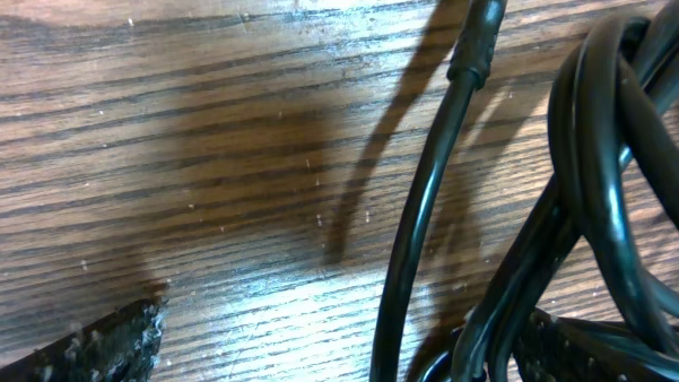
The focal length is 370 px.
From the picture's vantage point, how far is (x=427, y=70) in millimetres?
90

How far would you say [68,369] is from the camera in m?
0.065

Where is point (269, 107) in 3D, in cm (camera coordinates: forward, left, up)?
(8.7, 1.7, 2.0)

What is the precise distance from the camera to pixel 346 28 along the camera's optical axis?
3.34 inches

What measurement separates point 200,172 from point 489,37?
0.076 m

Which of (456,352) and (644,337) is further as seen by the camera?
(456,352)

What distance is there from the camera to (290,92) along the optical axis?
0.285 feet

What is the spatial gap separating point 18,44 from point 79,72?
12 millimetres

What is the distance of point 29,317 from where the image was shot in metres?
0.092

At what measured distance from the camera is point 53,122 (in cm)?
8.1

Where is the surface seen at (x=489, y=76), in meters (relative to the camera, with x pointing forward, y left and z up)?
(0.093, -0.038, 0.029)

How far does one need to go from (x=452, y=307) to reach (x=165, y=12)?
0.107 m

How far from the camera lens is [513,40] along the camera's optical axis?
91mm

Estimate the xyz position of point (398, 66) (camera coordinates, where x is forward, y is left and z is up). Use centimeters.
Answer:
(8.9, -1.4, 3.0)

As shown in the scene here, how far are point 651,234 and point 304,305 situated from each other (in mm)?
110

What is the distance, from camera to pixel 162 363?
0.332 ft

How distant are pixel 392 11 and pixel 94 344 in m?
0.095

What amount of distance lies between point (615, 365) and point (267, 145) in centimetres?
8.2

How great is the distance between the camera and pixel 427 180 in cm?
8.4

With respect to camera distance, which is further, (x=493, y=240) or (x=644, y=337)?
(x=493, y=240)

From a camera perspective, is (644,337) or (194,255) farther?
(194,255)
